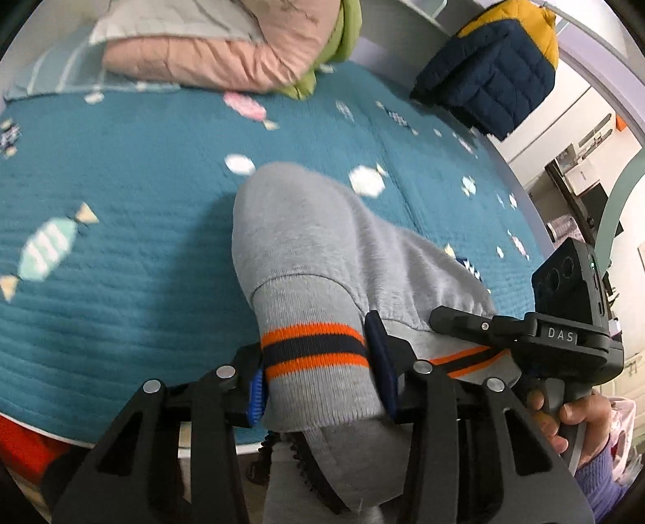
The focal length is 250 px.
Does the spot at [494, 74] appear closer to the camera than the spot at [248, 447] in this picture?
no

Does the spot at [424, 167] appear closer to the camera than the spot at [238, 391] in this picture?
no

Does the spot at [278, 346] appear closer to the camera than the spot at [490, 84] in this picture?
yes

